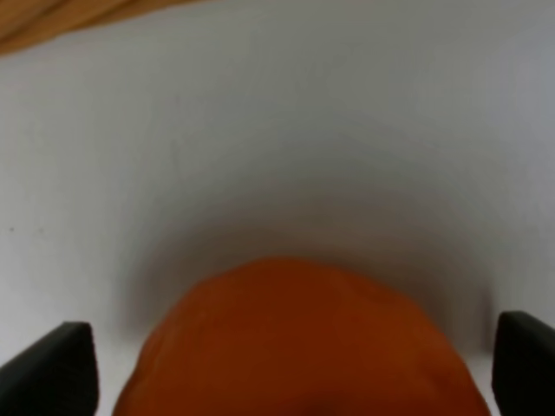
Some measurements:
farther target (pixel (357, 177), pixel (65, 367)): pixel (357, 177)
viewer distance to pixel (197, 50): 12.7 centimetres
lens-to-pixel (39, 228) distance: 13.8 centimetres
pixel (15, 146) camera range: 13.4 centimetres
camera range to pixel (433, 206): 13.3 centimetres
